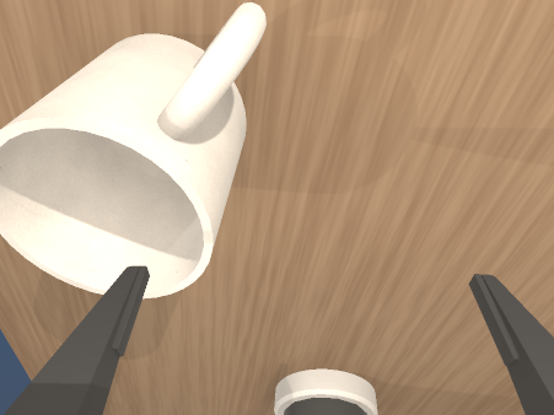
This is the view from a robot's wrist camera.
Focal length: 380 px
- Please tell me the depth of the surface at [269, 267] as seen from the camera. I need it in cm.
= 24.0
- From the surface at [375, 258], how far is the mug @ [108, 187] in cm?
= 15.2
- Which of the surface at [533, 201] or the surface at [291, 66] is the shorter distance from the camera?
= surface at [291, 66]
